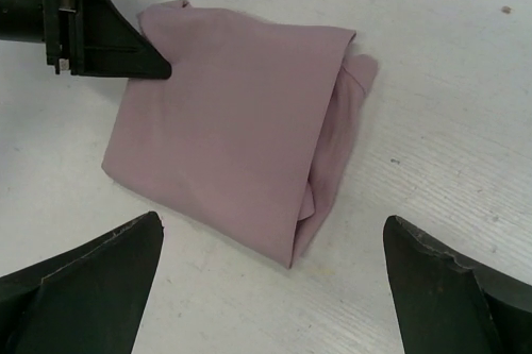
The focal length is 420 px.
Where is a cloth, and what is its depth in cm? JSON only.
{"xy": [239, 141], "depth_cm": 37.1}
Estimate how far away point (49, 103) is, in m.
0.452
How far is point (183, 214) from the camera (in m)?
0.385
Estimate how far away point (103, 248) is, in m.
0.107
